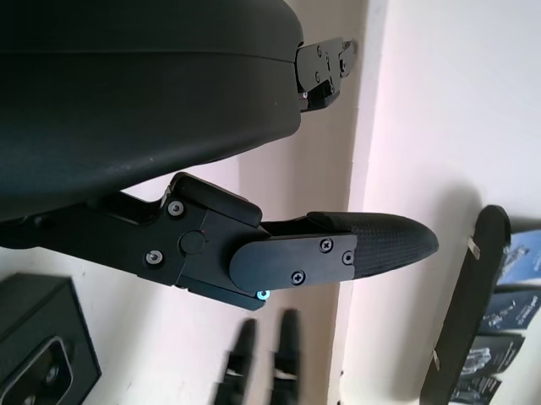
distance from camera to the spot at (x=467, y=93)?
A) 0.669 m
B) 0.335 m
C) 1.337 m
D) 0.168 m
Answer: A) 0.669 m
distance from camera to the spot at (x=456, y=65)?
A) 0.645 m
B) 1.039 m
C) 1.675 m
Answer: A) 0.645 m
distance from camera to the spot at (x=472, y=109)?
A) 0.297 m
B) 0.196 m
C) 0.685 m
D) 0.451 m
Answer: C) 0.685 m
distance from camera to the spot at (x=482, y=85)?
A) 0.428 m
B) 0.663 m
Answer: B) 0.663 m
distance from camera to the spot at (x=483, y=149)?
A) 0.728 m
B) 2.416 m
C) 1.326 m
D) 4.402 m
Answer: A) 0.728 m
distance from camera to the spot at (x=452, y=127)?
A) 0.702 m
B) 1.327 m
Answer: A) 0.702 m
